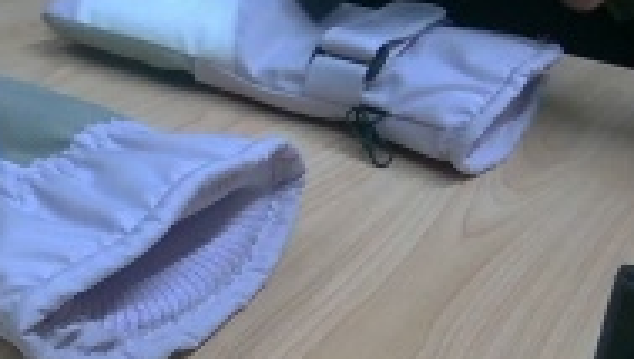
lens-to-point at (x=598, y=226) distance ... 0.291 m
lens-to-point at (x=330, y=149) distance ... 0.322 m
measured depth of the point at (x=457, y=102) ... 0.310 m
the point at (x=82, y=239) depth from viewpoint ... 0.174 m
the point at (x=498, y=236) camera distance ... 0.274 m
